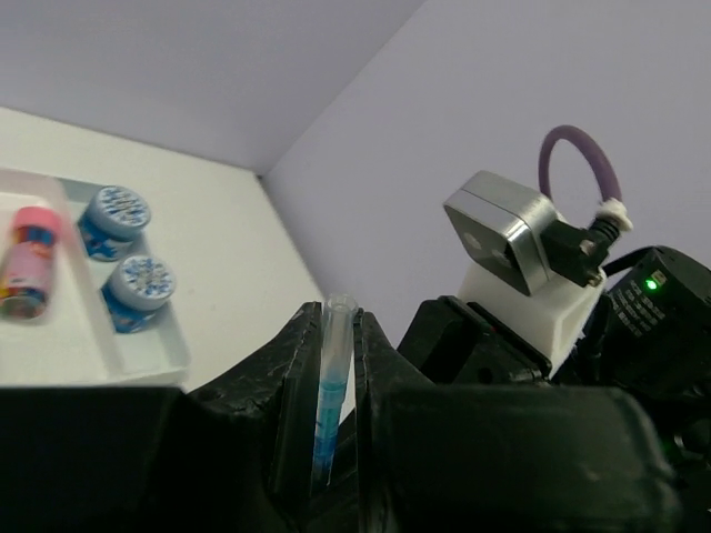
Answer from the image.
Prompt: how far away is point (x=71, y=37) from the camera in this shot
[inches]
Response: Around 21.1 in.

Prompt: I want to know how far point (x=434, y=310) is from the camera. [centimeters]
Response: About 19.6 cm.

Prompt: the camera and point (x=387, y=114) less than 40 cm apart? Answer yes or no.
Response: No

